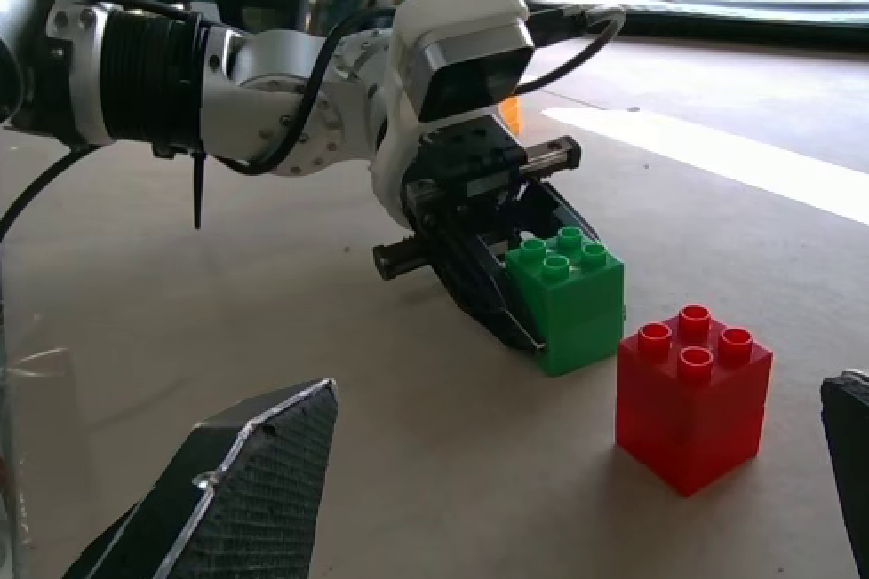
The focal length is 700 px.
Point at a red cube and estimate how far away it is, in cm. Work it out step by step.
Pixel: (690, 393)
Opposite edges: (617, 389), (765, 411)
Apparent size = √((765 - 617)² + (411 - 389)²) = 150 px
Physical size ≈ 4.3 cm
Depth = focal length · physical size / apparent size = 700 · 4.3 / 150 = 20.1 cm
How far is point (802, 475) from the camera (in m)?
0.205
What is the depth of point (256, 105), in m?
0.320
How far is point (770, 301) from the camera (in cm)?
28.6
